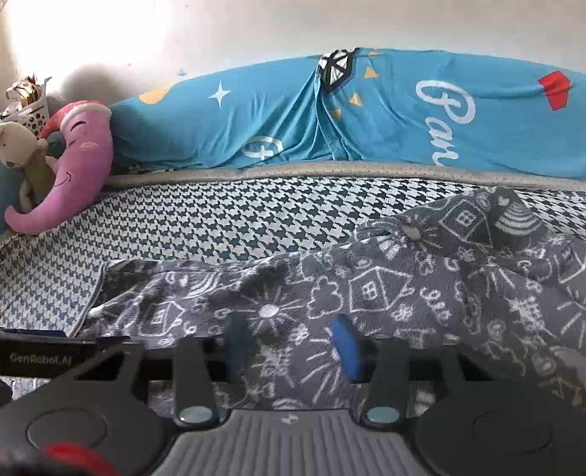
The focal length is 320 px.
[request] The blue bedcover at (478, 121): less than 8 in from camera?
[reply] No.
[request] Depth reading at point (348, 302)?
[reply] ~9.1 in.
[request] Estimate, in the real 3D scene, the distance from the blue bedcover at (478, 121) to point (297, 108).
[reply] ~10.5 in.
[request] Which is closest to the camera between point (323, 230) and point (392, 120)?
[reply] Point (323, 230).
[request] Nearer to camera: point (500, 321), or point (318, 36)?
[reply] Point (500, 321).
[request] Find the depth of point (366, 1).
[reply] ~15.8 in.
